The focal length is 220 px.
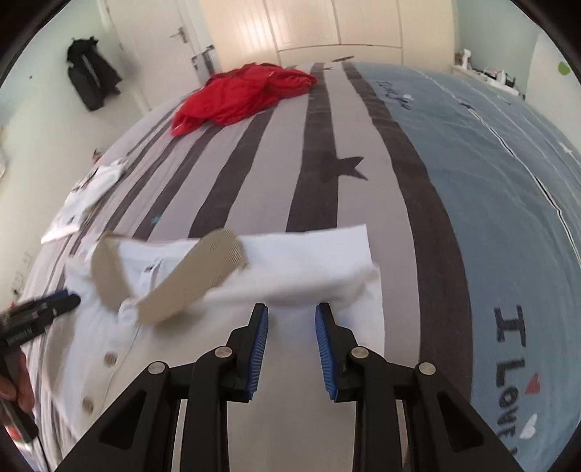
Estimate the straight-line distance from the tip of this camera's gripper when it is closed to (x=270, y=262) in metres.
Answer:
0.045

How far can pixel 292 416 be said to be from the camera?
0.107m

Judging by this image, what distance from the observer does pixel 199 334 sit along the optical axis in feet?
0.460

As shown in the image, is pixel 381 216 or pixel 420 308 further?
pixel 381 216

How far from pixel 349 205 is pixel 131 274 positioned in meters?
0.209

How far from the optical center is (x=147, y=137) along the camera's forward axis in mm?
480

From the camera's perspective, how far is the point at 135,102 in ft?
5.253

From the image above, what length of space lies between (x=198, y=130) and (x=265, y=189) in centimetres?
30.6

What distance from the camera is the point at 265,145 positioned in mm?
281

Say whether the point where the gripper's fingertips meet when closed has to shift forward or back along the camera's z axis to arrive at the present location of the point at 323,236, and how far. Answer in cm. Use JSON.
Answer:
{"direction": "forward", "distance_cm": 3.4}

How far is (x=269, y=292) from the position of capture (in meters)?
0.144

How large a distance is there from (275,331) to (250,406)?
52 millimetres

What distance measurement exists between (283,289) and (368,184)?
134mm

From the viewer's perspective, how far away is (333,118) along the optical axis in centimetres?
29.7

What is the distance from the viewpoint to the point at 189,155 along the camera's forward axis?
32.2 cm

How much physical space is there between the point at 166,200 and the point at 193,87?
2.202 metres

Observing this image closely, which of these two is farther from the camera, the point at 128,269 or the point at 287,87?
the point at 287,87

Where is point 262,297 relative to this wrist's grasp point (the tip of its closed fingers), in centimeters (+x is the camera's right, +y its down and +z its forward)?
(-2.0, -0.8, 1.4)

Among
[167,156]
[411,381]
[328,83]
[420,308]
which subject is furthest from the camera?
[328,83]

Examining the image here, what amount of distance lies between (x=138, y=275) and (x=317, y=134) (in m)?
0.273

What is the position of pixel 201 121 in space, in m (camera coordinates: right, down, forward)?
(-0.195, -0.286, 0.399)

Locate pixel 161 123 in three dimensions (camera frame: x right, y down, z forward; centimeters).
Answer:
(-40.3, -40.0, 52.3)

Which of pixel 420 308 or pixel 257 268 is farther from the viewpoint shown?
pixel 257 268

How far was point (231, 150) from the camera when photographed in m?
0.294

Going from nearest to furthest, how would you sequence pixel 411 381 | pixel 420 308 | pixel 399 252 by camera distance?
pixel 411 381, pixel 420 308, pixel 399 252

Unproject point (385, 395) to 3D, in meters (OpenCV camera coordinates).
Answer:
(0.029, 0.044, 0.055)

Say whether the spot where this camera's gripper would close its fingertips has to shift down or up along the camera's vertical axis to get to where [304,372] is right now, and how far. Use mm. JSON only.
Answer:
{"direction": "down", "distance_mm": 34}
